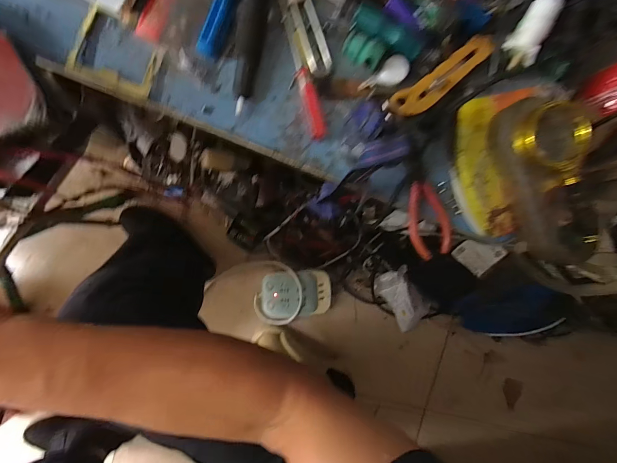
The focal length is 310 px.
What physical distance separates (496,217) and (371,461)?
0.950 feet

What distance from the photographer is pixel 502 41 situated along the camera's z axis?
0.36 m

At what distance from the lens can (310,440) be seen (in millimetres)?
250

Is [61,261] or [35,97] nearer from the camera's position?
[35,97]

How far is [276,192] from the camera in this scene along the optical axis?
2.472 ft

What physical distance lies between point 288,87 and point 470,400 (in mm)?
1058

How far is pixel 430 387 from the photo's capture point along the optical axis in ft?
2.99

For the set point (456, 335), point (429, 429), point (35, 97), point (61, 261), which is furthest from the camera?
point (429, 429)

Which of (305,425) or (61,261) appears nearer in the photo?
(305,425)

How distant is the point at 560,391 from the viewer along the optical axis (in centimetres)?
88.8

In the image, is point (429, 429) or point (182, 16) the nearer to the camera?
point (182, 16)

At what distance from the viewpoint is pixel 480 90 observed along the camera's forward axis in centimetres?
37.1

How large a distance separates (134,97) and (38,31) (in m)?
0.12

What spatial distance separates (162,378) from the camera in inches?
10.23

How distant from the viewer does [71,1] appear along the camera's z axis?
0.32m

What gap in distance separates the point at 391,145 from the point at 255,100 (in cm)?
16.5

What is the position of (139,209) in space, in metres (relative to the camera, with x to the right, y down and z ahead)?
(-0.410, -0.054, 0.750)

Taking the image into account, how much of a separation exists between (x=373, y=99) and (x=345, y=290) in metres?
0.59

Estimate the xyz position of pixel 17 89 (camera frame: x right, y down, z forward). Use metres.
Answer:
(-0.237, -0.116, 0.252)

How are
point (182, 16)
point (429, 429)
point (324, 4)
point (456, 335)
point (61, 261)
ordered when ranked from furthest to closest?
point (429, 429) > point (456, 335) > point (61, 261) > point (324, 4) > point (182, 16)

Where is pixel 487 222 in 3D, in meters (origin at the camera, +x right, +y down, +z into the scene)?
(0.210, -0.010, 0.361)

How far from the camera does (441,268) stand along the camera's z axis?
2.613 feet

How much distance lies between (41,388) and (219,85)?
31.8 cm
